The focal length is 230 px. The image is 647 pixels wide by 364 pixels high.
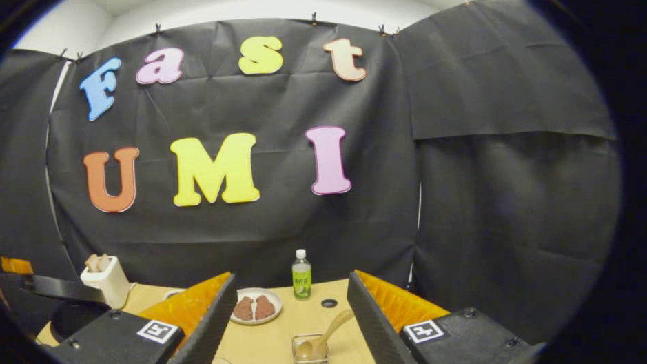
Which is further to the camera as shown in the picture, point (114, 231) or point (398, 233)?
point (398, 233)

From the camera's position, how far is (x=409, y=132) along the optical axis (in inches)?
42.87

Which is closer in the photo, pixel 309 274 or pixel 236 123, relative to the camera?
pixel 309 274

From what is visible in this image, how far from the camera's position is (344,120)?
0.98 meters

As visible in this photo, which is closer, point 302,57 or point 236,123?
point 236,123

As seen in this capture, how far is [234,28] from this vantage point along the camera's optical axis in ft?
2.75

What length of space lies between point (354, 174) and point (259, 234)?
1.669 ft

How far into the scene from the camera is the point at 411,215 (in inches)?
41.86

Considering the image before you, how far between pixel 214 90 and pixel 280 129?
36.4 cm

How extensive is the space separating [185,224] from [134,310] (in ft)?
1.54

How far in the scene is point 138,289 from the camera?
1.801ft

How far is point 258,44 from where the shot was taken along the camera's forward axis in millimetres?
886

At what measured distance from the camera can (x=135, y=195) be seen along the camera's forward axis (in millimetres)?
669

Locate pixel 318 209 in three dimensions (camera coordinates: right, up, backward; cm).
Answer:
(-1.9, -13.0, -93.2)

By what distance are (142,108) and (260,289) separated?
3.214 feet

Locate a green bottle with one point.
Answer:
(301, 276)

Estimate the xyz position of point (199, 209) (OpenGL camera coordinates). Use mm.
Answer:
(-493, -126, -782)

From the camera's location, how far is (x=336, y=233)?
95.5 cm

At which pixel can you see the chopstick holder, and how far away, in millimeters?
(311,357), 328 millimeters
